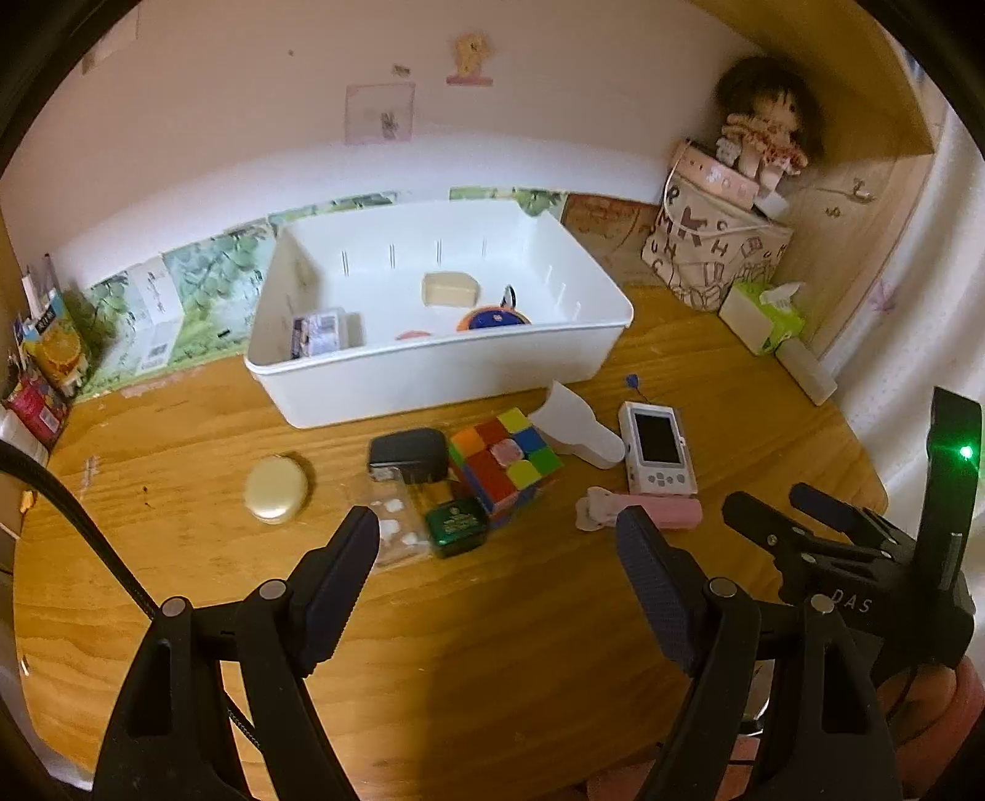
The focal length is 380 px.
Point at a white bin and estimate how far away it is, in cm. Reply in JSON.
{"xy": [364, 262], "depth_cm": 42.2}
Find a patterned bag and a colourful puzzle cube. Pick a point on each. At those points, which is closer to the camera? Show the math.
Patterned bag: at (699, 265), depth: about 43.6 cm
Colourful puzzle cube: at (500, 457), depth: about 23.9 cm
Depths: 23.9 < 43.6
Answer: colourful puzzle cube
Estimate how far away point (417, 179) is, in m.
0.36
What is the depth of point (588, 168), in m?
0.41
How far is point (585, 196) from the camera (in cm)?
44.3
